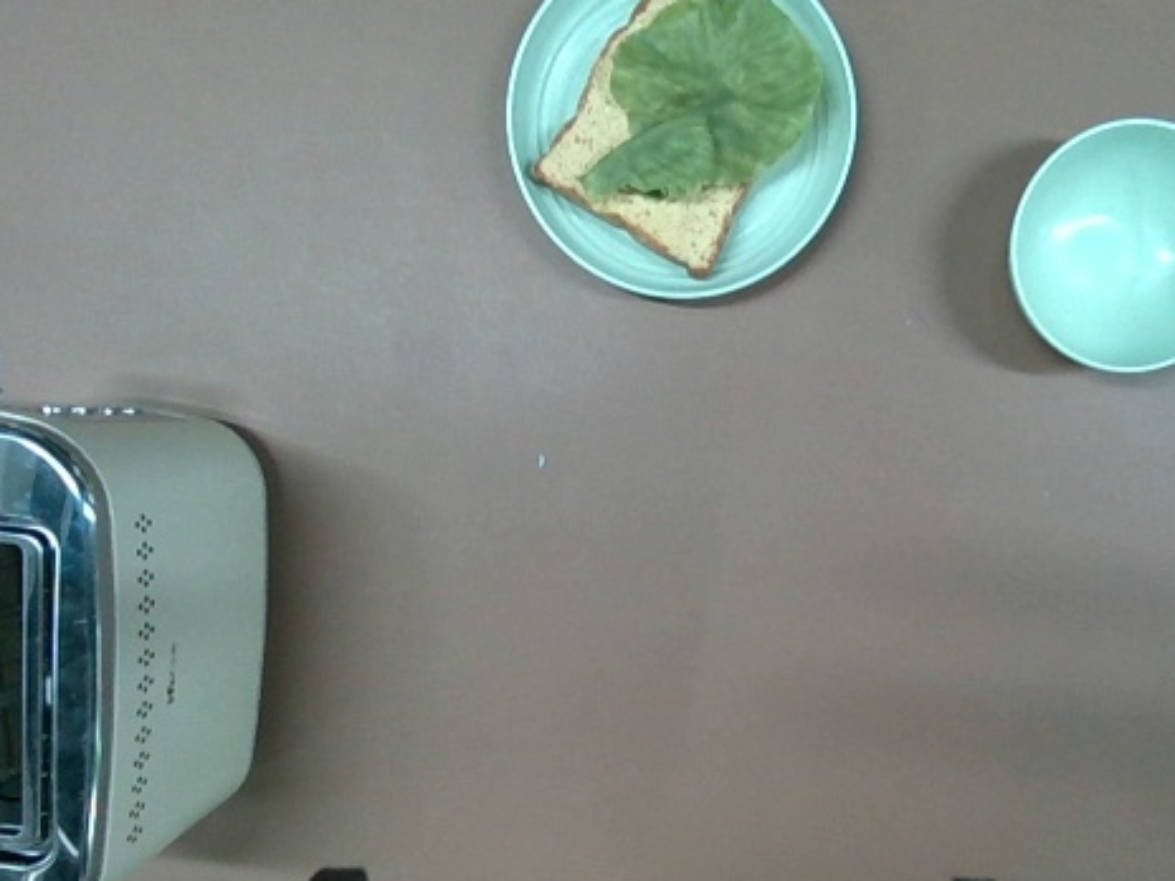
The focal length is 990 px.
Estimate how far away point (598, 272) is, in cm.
57.5
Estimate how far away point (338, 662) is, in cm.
62.6
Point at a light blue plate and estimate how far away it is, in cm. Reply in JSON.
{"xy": [791, 206], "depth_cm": 57.5}
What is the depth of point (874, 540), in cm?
61.1
